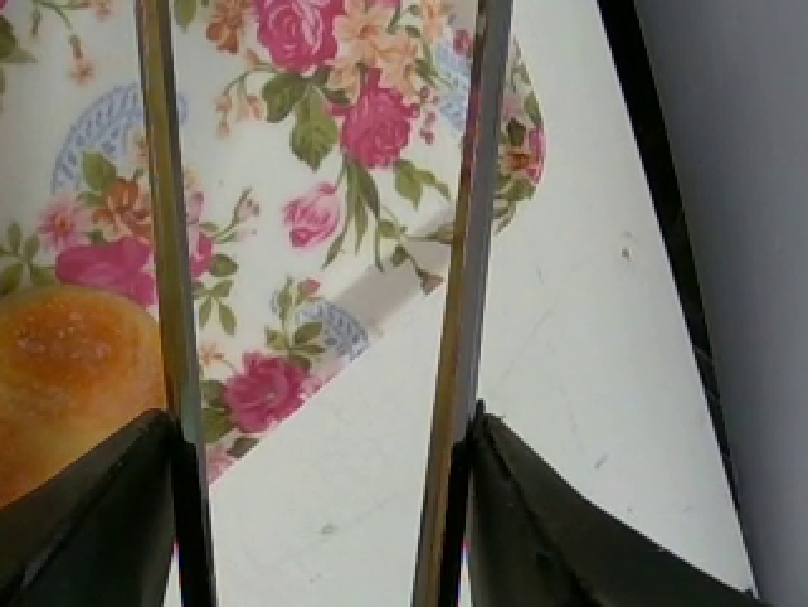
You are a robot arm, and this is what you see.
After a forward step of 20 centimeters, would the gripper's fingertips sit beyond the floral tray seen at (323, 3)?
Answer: yes
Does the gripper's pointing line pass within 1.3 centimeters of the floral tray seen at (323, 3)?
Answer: no
